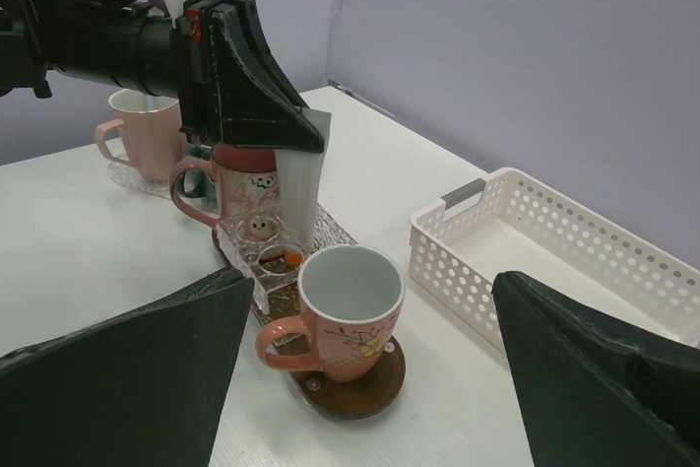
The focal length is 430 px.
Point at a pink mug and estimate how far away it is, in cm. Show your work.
Pixel: (351, 282)
Opposite edges: (303, 370), (378, 251)
Size in pixels = sqrt((378 - 303)^2 + (370 - 251)^2) = 141 px
Real size: about 11.5 cm
Distance from the camera = focal length * real size / size in pixels = 430 * 11.5 / 141 = 35.1 cm
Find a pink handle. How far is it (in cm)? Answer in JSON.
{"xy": [290, 324], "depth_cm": 30.9}
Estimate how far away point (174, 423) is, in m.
0.096
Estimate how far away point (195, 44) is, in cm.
27.8
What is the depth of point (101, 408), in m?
0.070
